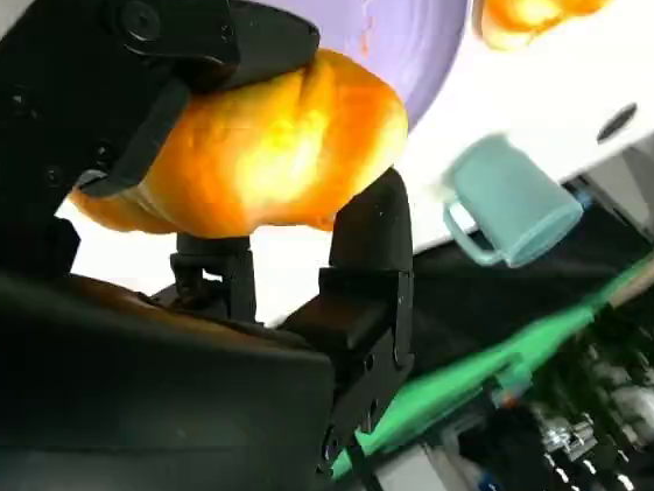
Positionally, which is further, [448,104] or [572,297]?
[572,297]

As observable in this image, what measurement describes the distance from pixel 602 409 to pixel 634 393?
10.93 inches

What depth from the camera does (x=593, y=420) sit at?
11.164 feet

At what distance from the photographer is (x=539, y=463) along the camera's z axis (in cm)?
271.4

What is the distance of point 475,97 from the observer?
340 mm

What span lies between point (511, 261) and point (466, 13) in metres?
0.236

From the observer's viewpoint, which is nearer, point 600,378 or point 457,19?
point 457,19

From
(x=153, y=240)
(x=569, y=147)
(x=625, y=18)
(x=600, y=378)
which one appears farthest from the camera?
(x=600, y=378)

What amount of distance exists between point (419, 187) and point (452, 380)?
1.689 feet

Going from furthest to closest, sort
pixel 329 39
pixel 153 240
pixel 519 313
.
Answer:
pixel 519 313 → pixel 153 240 → pixel 329 39

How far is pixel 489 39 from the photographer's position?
0.911ft

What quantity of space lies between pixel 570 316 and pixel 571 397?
3222mm

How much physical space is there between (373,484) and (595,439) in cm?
356.1

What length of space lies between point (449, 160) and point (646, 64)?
24.1 cm

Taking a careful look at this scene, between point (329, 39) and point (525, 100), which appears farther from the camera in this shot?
point (525, 100)

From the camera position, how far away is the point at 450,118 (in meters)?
0.345

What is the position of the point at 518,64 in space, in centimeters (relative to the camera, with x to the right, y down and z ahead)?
(14.2, -13.5, 33.3)

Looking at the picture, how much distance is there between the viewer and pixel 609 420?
3325 mm

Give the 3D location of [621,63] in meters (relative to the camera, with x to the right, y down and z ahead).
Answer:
(0.276, -0.171, 0.413)

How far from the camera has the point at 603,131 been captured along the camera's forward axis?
1.689ft

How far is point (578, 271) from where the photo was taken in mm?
836

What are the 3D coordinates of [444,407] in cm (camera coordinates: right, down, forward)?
(26.0, 35.8, 99.7)

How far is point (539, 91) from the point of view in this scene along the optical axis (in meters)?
0.380
